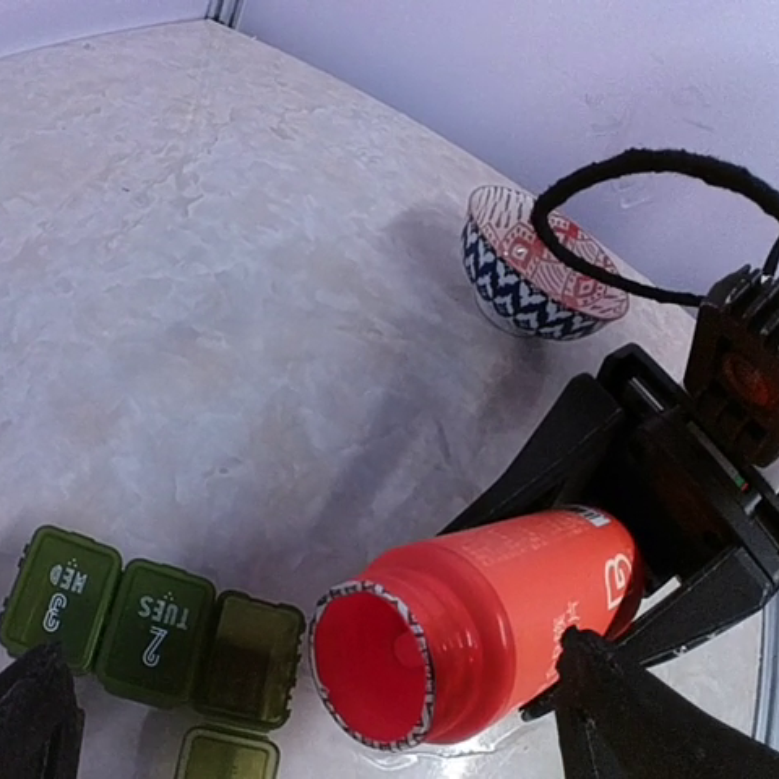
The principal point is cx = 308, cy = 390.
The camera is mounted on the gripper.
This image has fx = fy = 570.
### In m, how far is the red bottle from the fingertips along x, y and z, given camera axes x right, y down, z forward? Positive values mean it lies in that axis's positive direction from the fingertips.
(0.025, -0.001, 0.011)

